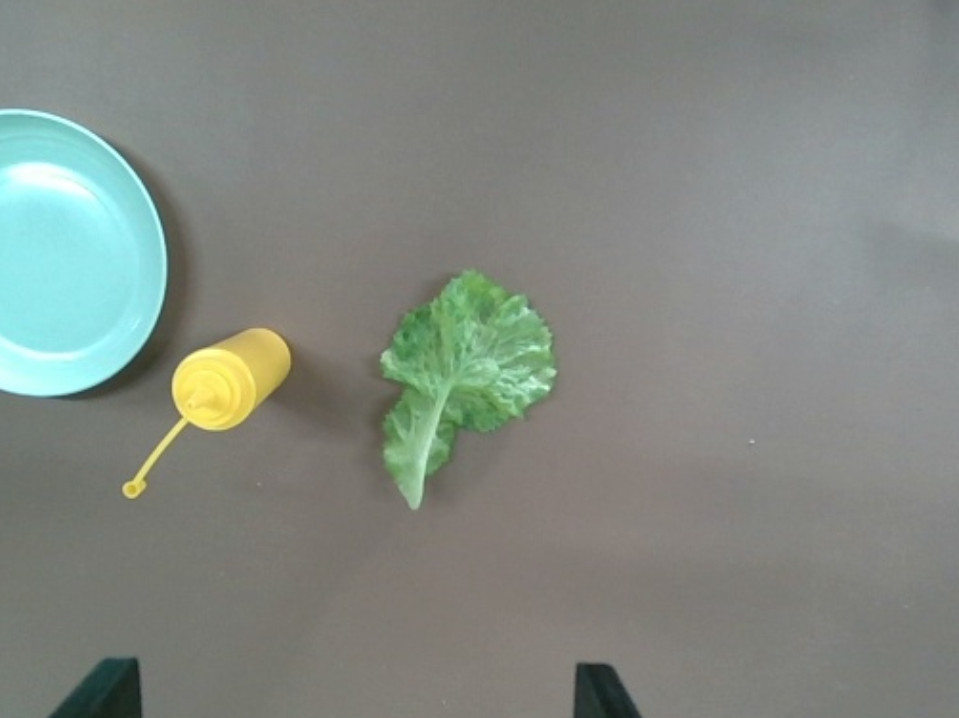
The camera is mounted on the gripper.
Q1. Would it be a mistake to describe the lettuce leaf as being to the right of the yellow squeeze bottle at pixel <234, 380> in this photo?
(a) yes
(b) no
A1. (b) no

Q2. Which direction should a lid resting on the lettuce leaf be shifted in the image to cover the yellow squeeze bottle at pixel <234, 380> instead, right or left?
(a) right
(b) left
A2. (b) left

